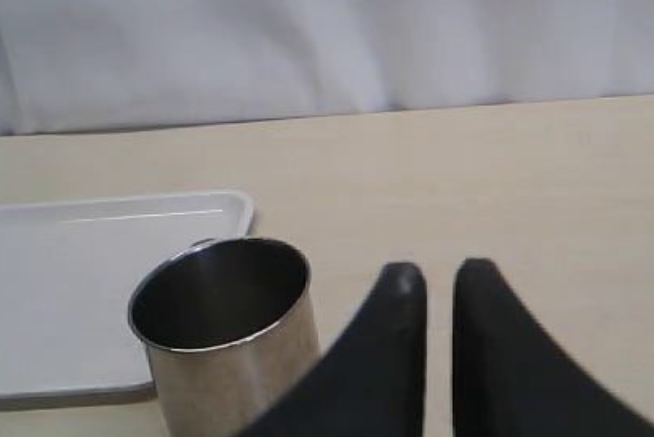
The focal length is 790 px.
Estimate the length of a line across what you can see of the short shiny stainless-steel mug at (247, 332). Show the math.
Physical size ≈ 7.4 cm
Opposite edges: (150, 367), (313, 309)
Size in the image = √((313 - 150)² + (367 - 309)²) = 173 px
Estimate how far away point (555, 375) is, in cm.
8.2
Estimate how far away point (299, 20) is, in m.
0.688
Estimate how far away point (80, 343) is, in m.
0.461
